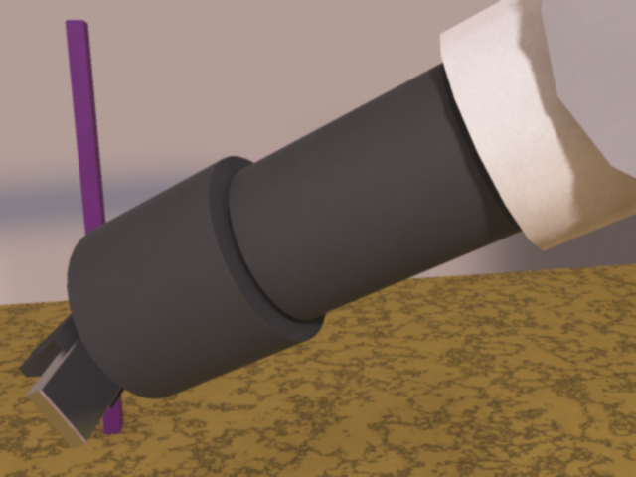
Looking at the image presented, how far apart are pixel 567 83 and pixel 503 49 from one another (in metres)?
0.022

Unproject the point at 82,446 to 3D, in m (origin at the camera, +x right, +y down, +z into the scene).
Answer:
(-0.750, 0.665, 2.445)

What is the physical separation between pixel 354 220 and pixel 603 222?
0.063 meters

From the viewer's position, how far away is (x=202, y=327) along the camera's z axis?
0.715 feet

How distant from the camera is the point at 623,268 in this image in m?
4.490

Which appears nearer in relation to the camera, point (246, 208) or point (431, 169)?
point (431, 169)

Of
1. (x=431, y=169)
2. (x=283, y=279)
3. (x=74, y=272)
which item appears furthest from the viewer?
(x=74, y=272)

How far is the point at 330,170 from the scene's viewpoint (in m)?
0.202

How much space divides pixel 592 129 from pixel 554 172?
1.6cm

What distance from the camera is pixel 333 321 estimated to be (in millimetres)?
3671

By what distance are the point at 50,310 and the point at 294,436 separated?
2.085 meters

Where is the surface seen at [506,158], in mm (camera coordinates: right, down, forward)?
(44, -19, 177)

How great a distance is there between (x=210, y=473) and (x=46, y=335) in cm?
169.6

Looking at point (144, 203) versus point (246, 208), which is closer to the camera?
point (246, 208)

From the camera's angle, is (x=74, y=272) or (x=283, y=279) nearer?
(x=283, y=279)

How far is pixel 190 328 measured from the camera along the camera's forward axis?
0.718ft

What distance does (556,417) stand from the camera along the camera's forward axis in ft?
8.302

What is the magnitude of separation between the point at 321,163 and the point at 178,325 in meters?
0.063

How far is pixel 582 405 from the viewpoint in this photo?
2.616 metres

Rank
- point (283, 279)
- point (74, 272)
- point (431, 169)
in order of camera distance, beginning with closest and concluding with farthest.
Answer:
point (431, 169) < point (283, 279) < point (74, 272)

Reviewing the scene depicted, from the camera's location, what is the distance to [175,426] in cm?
256.7

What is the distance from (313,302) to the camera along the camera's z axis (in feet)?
0.714

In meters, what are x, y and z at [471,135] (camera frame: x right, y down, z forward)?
(0.036, -0.024, 0.179)
